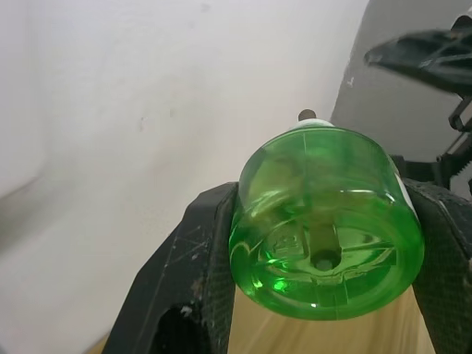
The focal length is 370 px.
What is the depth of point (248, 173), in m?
0.095
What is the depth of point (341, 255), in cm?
8.0
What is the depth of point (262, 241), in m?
0.077
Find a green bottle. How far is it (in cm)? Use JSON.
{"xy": [326, 244], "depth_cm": 7.7}
